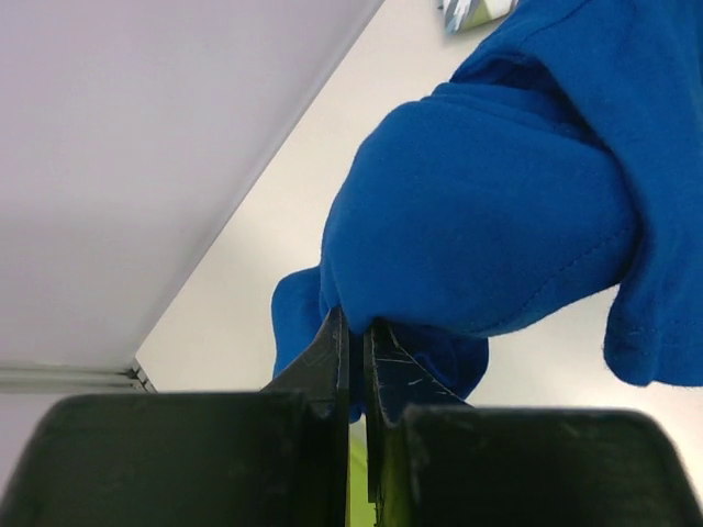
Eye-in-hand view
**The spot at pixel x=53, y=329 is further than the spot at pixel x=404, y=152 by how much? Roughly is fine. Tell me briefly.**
by 20 inches

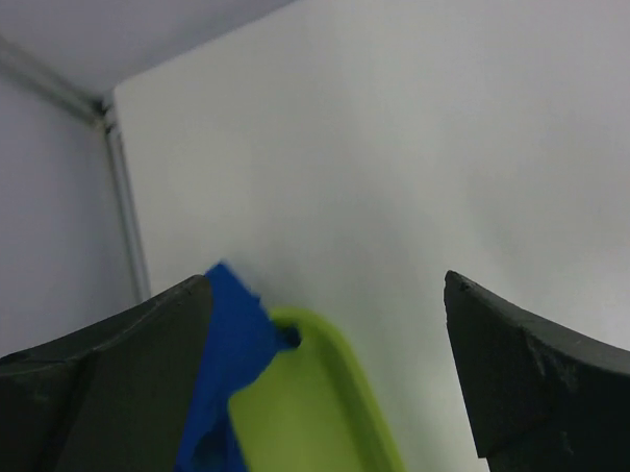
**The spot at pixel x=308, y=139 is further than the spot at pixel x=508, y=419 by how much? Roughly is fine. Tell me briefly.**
by 13 inches

